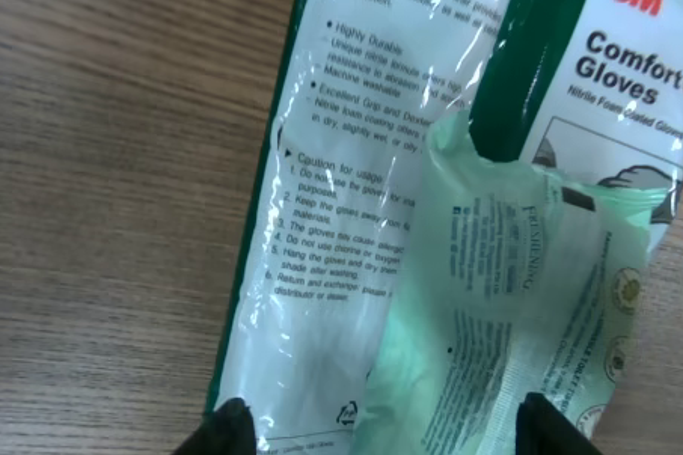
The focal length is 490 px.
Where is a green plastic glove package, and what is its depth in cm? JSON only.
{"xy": [516, 294], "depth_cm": 11.4}
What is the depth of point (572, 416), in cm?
12.9
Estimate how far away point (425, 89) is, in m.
0.13
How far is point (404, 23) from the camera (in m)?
0.12
